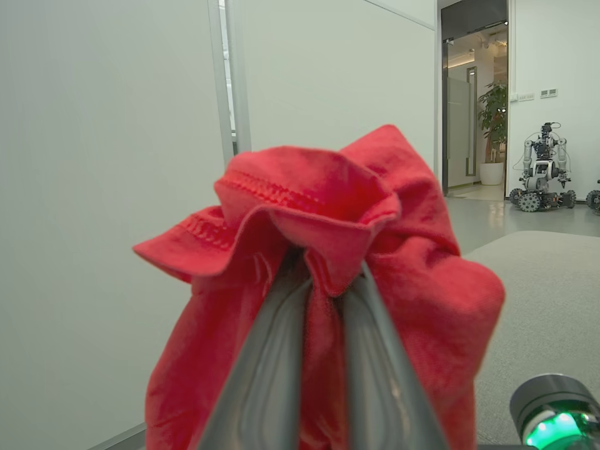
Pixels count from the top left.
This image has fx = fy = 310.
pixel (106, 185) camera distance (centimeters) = 64.9
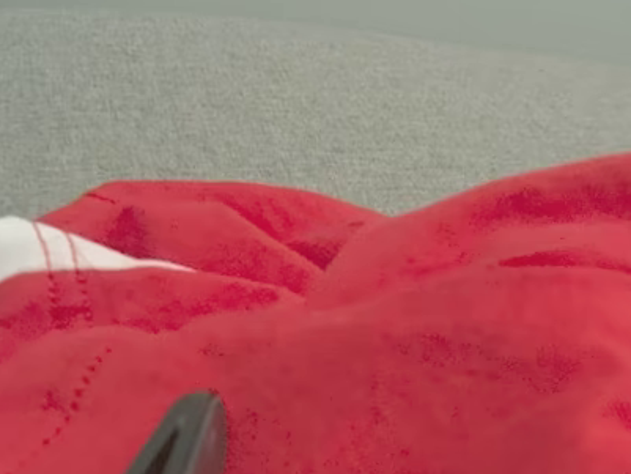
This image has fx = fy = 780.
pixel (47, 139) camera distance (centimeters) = 25.1
